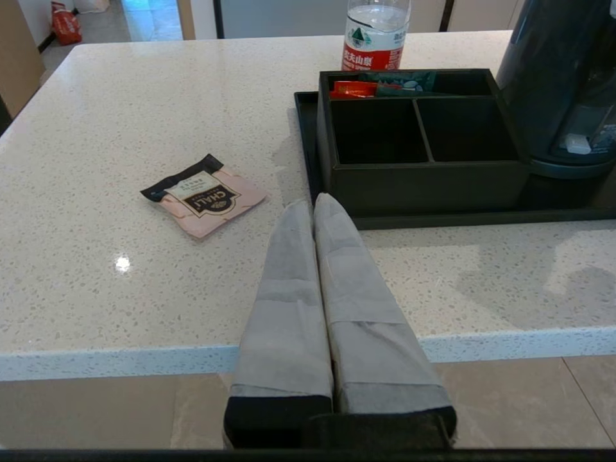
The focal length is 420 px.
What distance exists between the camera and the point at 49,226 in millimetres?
368

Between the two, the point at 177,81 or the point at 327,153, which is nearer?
the point at 327,153

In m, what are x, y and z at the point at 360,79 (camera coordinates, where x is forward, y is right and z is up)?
(0.369, 0.045, 0.131)

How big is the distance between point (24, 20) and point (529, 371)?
282.7 centimetres

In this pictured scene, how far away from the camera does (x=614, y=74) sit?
33.6 centimetres

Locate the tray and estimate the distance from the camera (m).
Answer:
(504,221), 0.368 m

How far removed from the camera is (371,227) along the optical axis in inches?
14.17

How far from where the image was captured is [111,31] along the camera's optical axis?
2.810 metres

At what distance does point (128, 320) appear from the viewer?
30.1 centimetres

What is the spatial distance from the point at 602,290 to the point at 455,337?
4.97 inches

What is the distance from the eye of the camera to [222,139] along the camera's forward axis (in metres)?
0.469

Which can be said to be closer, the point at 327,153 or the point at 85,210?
the point at 327,153

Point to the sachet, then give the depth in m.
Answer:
(205, 195), 0.398 m

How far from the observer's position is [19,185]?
0.406 meters

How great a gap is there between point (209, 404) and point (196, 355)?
850mm

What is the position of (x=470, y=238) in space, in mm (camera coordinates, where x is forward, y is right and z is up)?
(367, 137, -6)

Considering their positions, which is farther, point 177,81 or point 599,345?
point 177,81

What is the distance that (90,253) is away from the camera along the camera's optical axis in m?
0.346

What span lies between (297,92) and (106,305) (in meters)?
0.323
